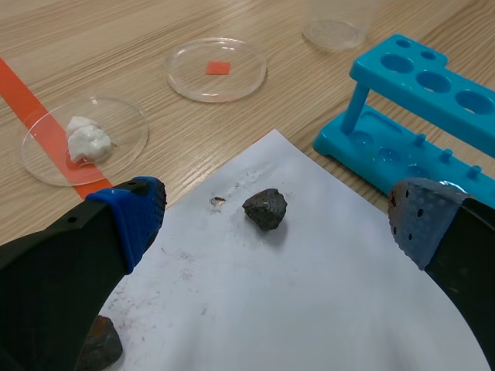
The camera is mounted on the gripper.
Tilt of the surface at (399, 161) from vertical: 89°
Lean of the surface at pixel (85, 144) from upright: 65°
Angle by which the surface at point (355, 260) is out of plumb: 89°
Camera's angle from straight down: 35°
